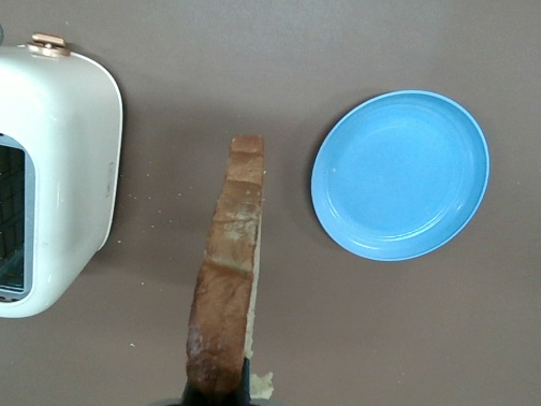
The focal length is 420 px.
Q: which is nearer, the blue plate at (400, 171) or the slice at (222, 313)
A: slice
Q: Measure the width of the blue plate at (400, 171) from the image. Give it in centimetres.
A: 19.7
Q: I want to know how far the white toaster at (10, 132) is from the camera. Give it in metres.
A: 0.303
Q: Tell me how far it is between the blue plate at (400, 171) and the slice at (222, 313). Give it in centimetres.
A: 40.9
